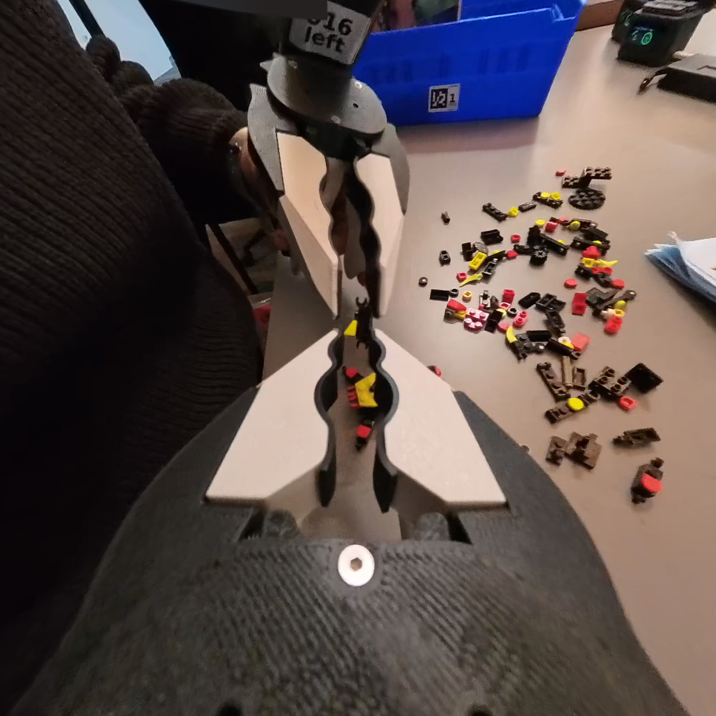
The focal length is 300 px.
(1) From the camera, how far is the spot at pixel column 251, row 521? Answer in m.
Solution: About 0.060 m.
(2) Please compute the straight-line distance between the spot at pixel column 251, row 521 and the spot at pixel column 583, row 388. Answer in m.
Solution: About 0.224 m.
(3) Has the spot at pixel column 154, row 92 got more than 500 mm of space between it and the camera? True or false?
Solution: False.
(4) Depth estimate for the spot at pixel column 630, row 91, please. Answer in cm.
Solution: About 41.8 cm.
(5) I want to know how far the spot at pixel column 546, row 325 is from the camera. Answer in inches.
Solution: About 9.3 in.
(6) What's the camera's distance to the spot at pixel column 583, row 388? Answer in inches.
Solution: About 7.9 in.
